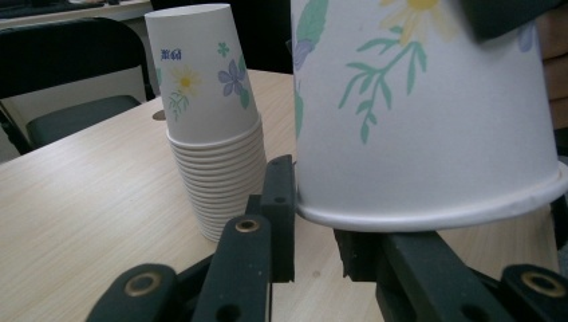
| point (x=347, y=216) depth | 3.0 in |
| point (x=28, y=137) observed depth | 39.7 in |
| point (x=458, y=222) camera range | 2.5 in |
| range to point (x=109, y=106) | 45.3 in |
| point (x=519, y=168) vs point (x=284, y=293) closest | point (x=519, y=168) |
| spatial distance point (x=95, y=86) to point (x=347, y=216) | 62.3 in |
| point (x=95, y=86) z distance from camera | 52.6 in |
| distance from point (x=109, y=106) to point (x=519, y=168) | 52.7 in |
